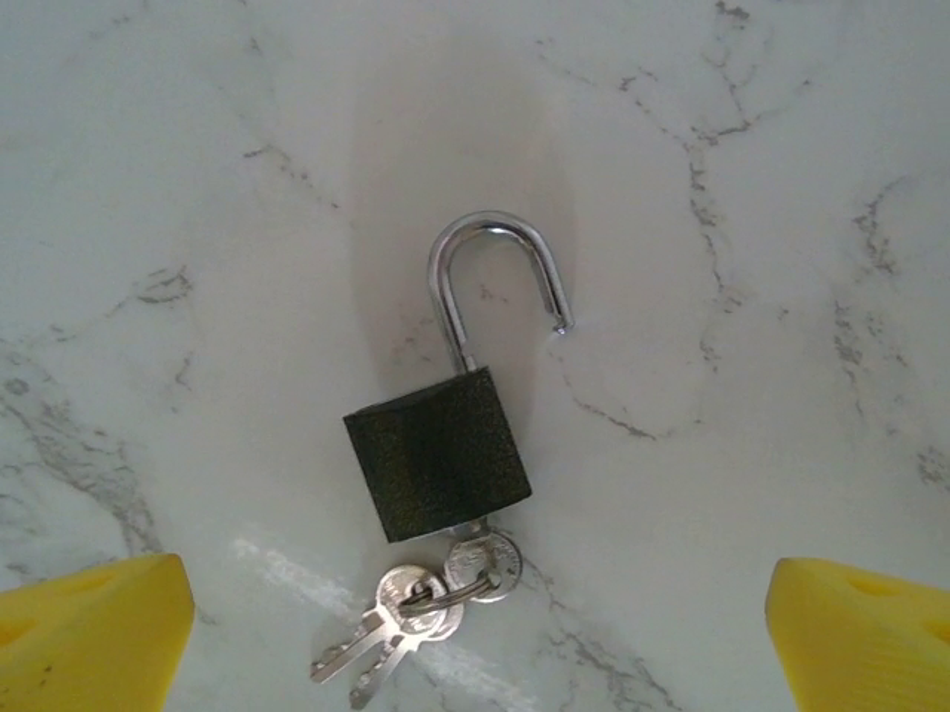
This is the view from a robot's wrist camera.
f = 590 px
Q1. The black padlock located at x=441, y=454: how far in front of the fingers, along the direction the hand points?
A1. 2.8 cm.

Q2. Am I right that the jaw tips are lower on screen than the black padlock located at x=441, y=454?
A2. Yes.

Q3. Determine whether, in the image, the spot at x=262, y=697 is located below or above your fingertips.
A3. Below.

